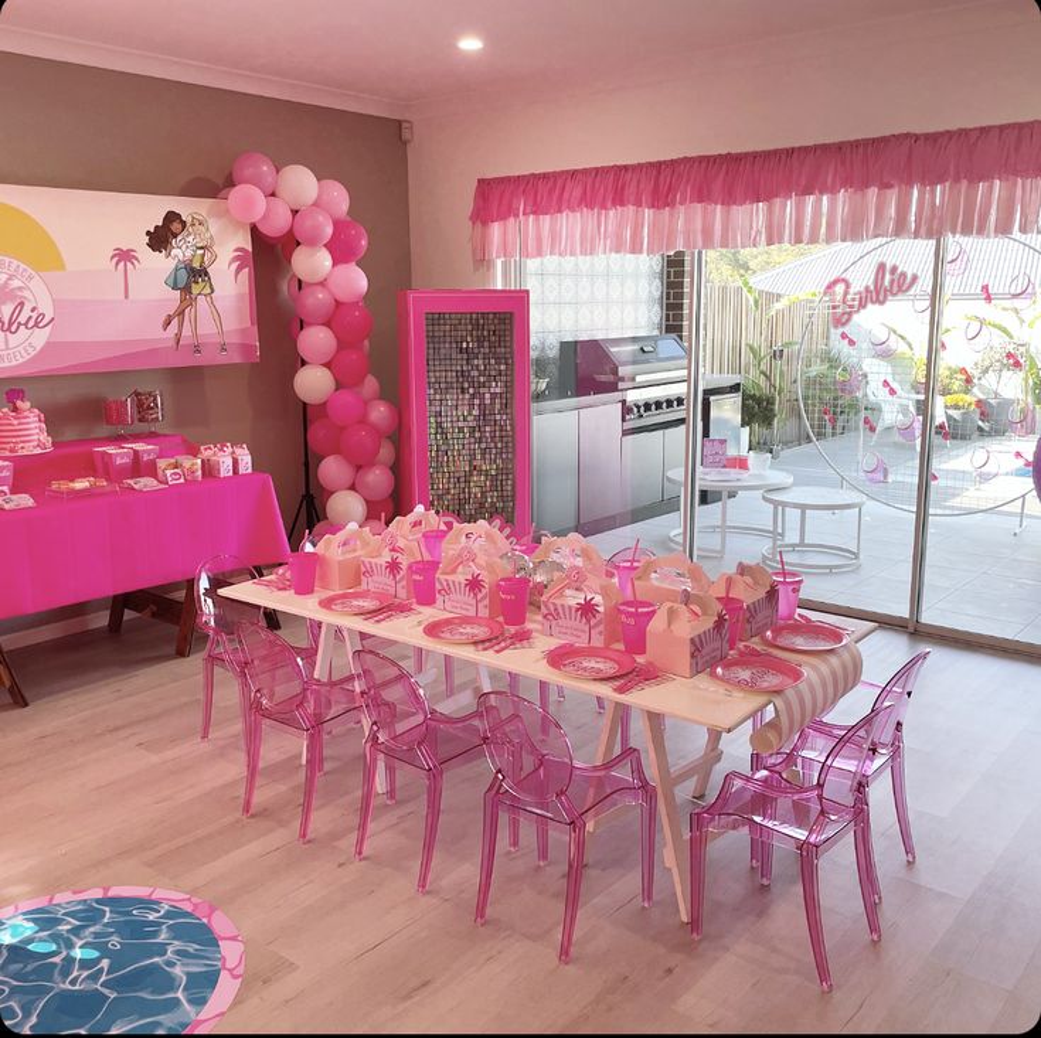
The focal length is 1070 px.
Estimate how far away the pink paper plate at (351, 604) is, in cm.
374.2
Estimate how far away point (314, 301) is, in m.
6.156
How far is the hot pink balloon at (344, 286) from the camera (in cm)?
618.8
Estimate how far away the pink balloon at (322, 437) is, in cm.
646.1
